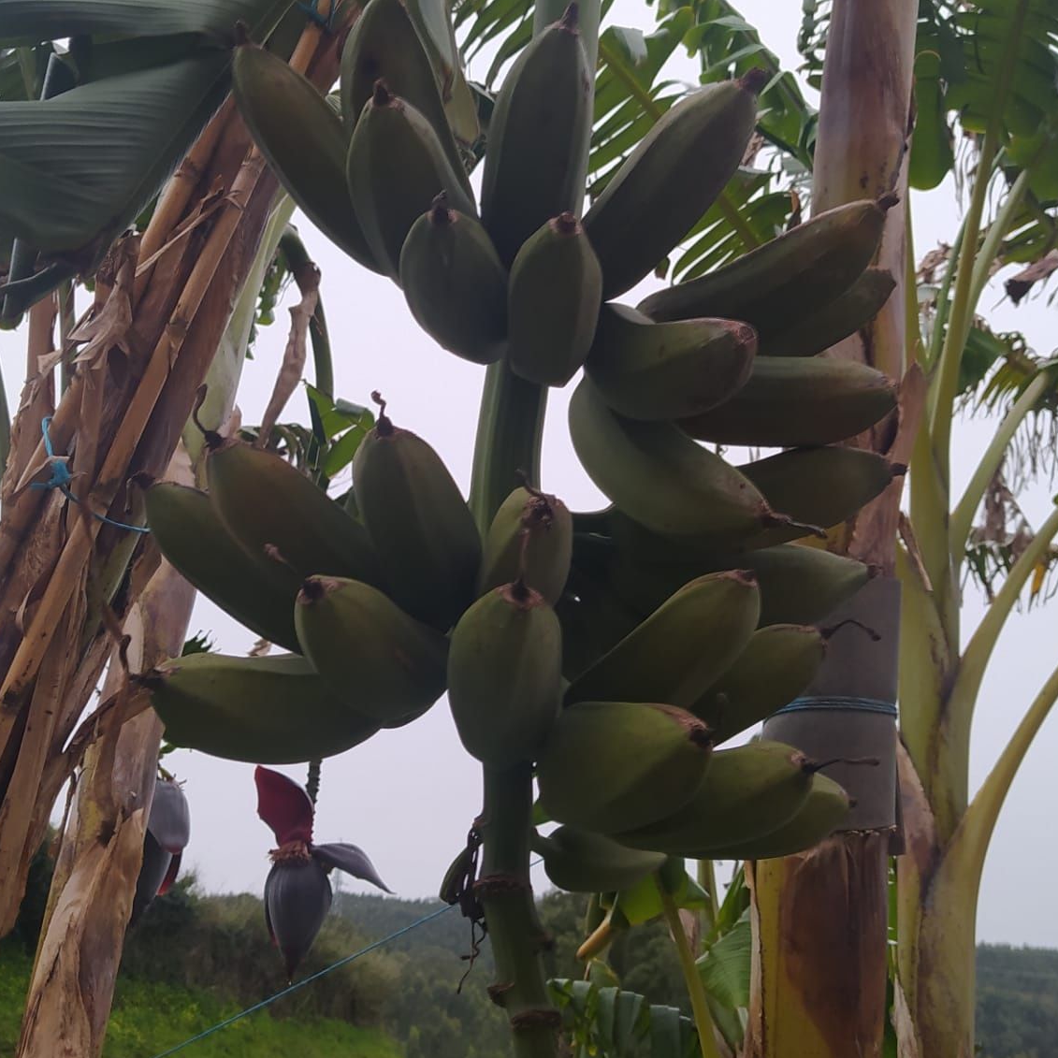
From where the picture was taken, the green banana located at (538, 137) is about 0.93 m away.
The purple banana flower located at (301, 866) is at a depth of 2.00 m.
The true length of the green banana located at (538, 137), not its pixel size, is 0.17 m.
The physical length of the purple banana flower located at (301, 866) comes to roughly 0.27 m.
